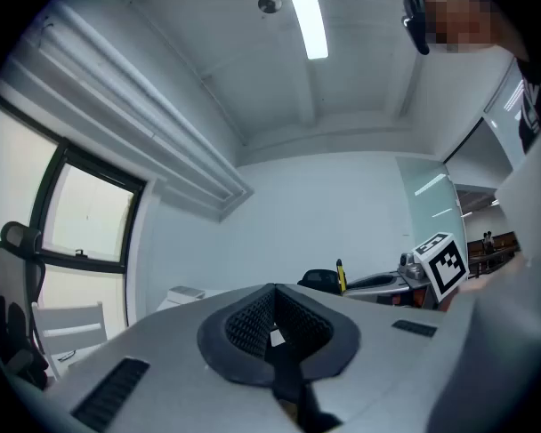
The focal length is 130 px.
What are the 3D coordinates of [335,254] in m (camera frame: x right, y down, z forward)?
(0.646, 0.384, 1.237)

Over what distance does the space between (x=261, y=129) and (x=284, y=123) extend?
445 millimetres

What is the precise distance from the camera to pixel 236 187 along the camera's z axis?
1.755 m

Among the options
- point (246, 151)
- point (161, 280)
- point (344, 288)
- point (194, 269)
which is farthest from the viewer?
point (246, 151)

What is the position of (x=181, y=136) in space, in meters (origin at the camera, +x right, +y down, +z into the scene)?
(-0.744, -0.674, 0.917)

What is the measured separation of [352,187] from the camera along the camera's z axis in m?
1.359

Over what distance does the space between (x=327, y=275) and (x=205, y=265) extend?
144.0 centimetres

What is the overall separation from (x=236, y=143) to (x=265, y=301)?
8.293ft

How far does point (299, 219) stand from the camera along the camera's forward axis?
1.482 m

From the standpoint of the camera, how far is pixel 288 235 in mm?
1472

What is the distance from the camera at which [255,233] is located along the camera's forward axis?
163.2 centimetres

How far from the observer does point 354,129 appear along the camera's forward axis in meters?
1.666

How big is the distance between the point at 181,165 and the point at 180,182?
7.41 inches

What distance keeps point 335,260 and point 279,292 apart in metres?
1.345

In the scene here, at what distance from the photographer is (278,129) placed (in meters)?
2.182

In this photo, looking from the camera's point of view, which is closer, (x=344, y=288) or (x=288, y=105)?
(x=344, y=288)

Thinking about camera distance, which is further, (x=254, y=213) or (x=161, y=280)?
(x=254, y=213)

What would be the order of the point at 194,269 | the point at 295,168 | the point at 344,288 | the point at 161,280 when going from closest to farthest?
1. the point at 344,288
2. the point at 161,280
3. the point at 194,269
4. the point at 295,168

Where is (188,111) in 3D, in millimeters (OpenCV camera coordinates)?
(-937, -1193, 1161)

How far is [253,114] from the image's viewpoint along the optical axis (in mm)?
1932

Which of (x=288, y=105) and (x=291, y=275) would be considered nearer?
(x=291, y=275)

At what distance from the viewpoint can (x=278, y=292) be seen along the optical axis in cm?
9.9

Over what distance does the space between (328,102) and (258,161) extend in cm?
151.5
